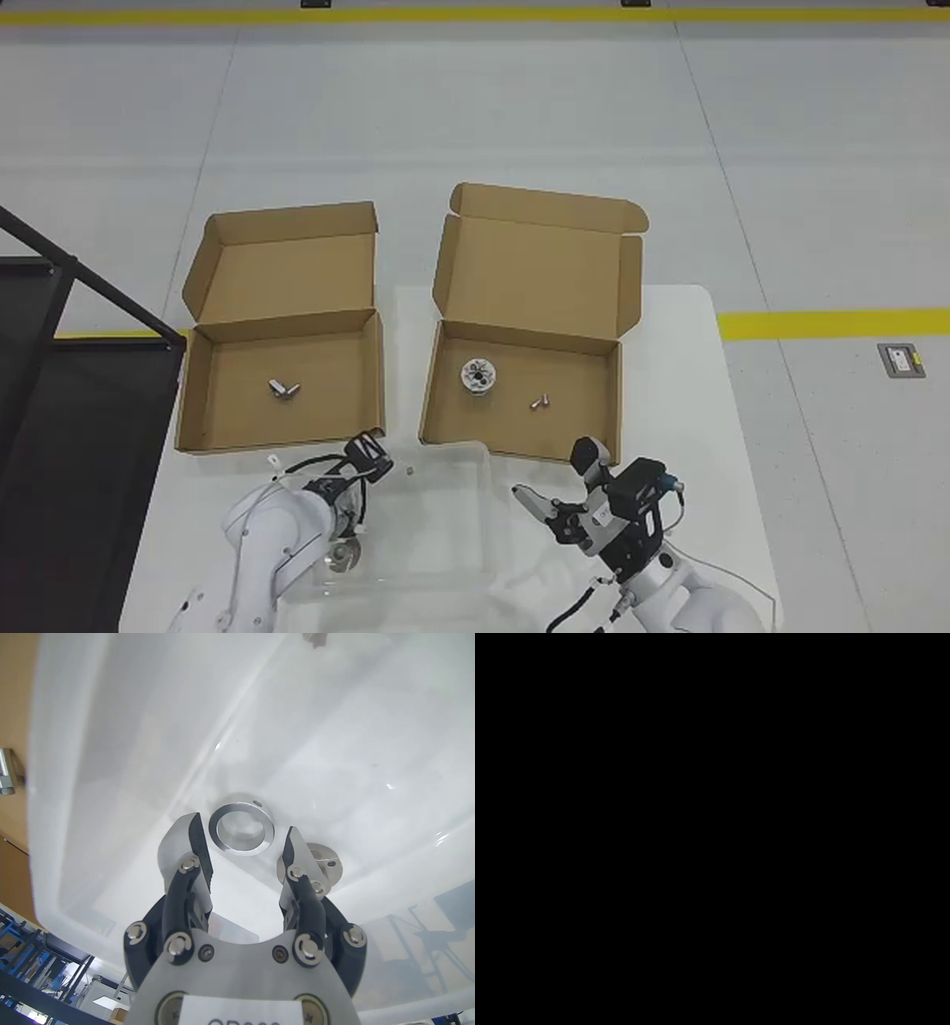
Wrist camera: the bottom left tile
When you look at this picture and think about how far things are from the camera, which would you say is nearer, the spot at pixel (x=240, y=711) or the spot at pixel (x=424, y=836)?
a) the spot at pixel (x=240, y=711)
b) the spot at pixel (x=424, y=836)

a

the spot at pixel (x=378, y=906) or the spot at pixel (x=136, y=937) nearer to camera
a) the spot at pixel (x=378, y=906)
b) the spot at pixel (x=136, y=937)

b

Checking: how far is the spot at pixel (x=403, y=737) from my camera right now?
a) 24.2 centimetres
b) 15.0 centimetres
c) 9.2 centimetres
d) 5.7 centimetres

c

Is the spot at pixel (x=166, y=663) nearer to the point the photo was taken from than the spot at pixel (x=105, y=806)?
a) Yes
b) No

a

Find the distance between the spot at pixel (x=403, y=737) and the spot at pixel (x=378, y=906).
a) 30.8 centimetres
b) 8.3 centimetres
c) 16.0 centimetres

c

Measure the spot at pixel (x=240, y=711) to the spot at pixel (x=136, y=937), straight line.
a) 25.2 centimetres
b) 12.3 centimetres
c) 8.6 centimetres
d) 17.6 centimetres

b

